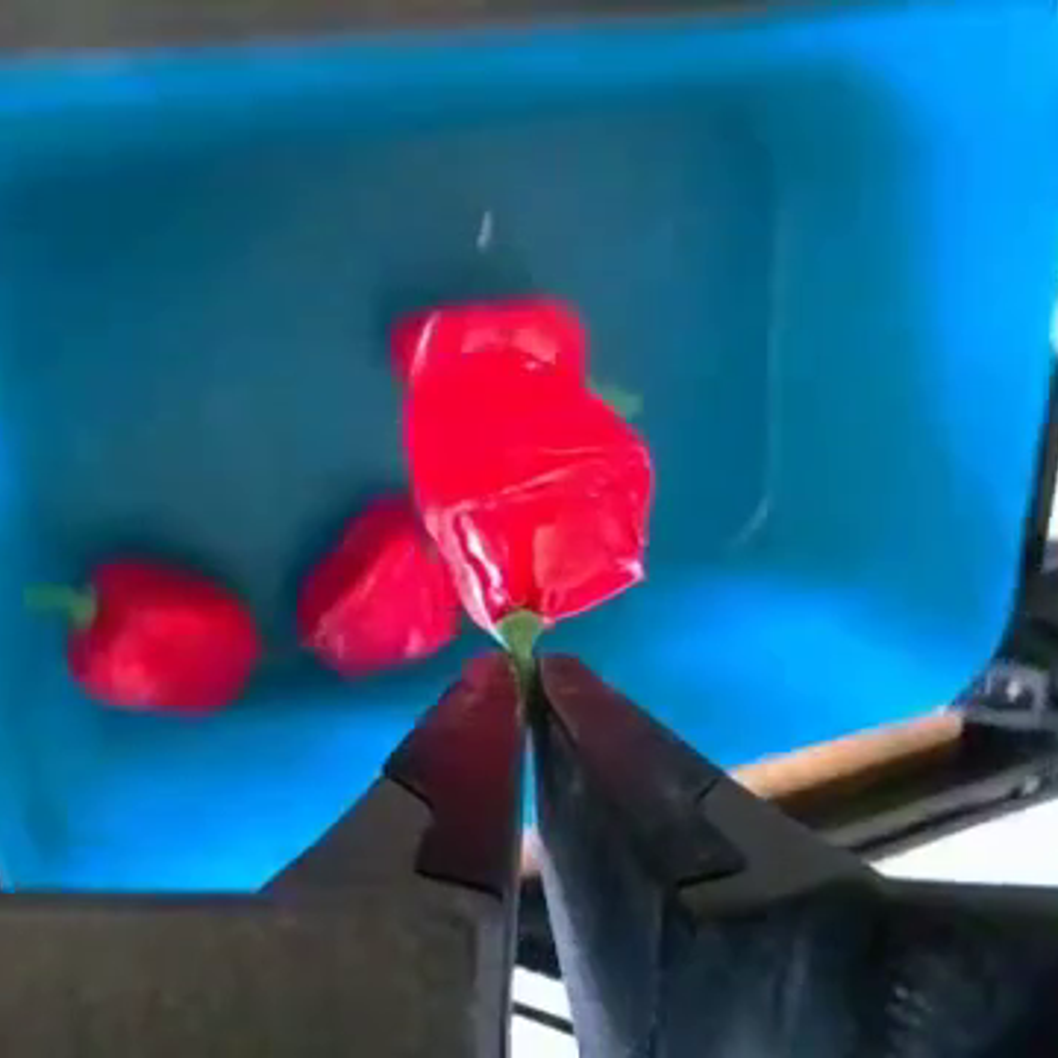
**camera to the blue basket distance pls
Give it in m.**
approx. 0.176 m

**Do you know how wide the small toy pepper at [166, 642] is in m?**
approx. 0.035 m

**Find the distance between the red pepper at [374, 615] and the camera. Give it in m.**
approx. 0.192 m

